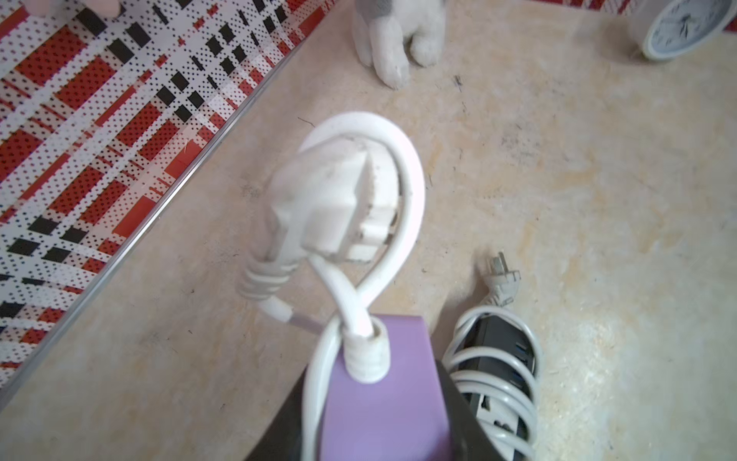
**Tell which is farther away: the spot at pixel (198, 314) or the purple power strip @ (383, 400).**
The spot at pixel (198, 314)

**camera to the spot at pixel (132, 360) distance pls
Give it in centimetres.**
Approx. 32 centimetres

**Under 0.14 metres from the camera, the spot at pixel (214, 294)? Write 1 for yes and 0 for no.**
0

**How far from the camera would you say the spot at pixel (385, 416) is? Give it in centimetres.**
Approx. 6 centimetres

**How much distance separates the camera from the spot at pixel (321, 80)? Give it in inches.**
Approx. 18 inches

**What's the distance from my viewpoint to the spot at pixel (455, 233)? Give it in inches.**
Approx. 12 inches

